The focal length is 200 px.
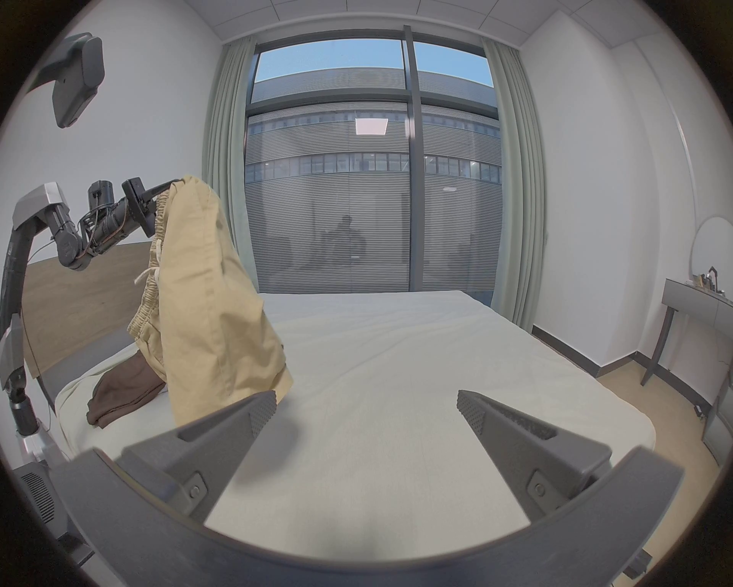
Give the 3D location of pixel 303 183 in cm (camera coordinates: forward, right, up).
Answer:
(139.0, -48.3, 86.5)

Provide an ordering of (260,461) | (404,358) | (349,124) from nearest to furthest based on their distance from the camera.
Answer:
1. (260,461)
2. (404,358)
3. (349,124)

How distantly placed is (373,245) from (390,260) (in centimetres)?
18.2

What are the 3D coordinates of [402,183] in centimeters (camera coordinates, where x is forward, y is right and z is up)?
(142.6, 29.5, 87.0)

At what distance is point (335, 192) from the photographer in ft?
4.671

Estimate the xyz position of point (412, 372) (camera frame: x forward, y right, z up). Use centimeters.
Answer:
(56.4, 14.2, -23.4)

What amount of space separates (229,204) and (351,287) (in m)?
1.161

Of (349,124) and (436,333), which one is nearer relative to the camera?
(436,333)

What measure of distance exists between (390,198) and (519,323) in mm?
1489

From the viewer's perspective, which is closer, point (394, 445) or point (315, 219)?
point (394, 445)

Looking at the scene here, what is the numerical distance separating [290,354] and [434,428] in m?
0.517

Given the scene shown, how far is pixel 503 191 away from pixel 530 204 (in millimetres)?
242

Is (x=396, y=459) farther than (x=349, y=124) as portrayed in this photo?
No

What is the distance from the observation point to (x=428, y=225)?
1411 mm

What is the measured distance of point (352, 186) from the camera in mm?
1417

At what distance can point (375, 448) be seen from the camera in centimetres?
33.2

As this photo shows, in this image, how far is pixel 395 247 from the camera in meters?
1.562

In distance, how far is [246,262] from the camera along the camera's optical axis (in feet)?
4.527

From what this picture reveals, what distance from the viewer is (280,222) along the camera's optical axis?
57.63 inches

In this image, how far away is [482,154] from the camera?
125.8 cm

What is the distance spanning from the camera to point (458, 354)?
25.26 inches

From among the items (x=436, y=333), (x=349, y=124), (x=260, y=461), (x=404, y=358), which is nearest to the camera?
(x=260, y=461)

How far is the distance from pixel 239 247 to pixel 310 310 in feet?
2.679
